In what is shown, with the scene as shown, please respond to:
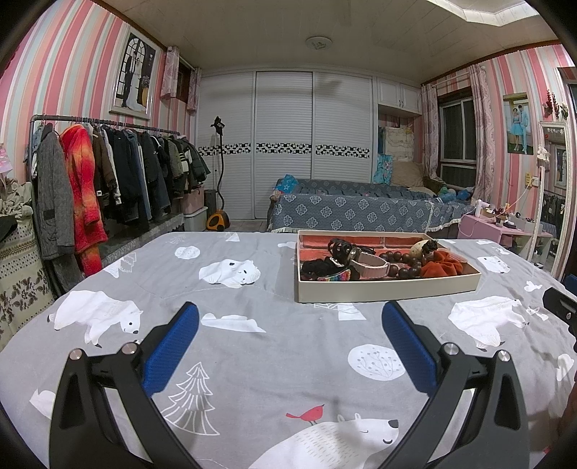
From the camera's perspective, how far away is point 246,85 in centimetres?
293.6

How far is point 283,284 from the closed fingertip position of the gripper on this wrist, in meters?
0.22

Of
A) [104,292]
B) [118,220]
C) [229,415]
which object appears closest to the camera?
[229,415]

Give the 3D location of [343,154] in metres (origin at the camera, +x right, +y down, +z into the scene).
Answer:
(0.883, -1.313, 3.319)

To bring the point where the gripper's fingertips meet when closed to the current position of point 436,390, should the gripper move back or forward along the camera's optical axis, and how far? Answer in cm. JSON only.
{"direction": "back", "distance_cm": 8.8}

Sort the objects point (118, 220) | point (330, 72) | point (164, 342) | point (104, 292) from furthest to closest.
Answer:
point (330, 72)
point (118, 220)
point (104, 292)
point (164, 342)

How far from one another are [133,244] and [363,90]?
3.80 metres

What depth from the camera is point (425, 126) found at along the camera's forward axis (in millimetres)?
2807

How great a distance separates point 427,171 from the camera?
2991 millimetres

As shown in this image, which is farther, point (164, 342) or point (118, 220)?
point (118, 220)

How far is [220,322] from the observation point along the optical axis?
0.811 ft

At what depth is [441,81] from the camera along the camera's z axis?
2.17m

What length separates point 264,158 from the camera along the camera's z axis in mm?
3349

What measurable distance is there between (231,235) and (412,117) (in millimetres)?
4119

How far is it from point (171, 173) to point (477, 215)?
2.90 m

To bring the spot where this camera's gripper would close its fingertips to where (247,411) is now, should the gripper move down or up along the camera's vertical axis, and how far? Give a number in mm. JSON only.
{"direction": "down", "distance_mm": 106}

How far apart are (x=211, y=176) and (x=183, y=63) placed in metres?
1.97

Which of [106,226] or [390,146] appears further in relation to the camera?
[390,146]

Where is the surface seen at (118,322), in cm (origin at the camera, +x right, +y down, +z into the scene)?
(-22.3, 11.2, 21.2)

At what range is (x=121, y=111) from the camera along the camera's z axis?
1422mm

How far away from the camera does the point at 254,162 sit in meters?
3.36

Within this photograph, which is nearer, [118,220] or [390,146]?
[118,220]

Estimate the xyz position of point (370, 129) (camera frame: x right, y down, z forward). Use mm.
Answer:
(1337, -1759, 3157)

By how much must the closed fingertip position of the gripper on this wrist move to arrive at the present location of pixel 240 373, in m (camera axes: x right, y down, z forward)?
(-0.045, 0.093, 0.046)

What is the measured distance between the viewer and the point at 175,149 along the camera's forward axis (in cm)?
188.6

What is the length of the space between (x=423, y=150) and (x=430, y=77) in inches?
53.24

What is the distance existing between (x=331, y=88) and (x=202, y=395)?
12.640 ft
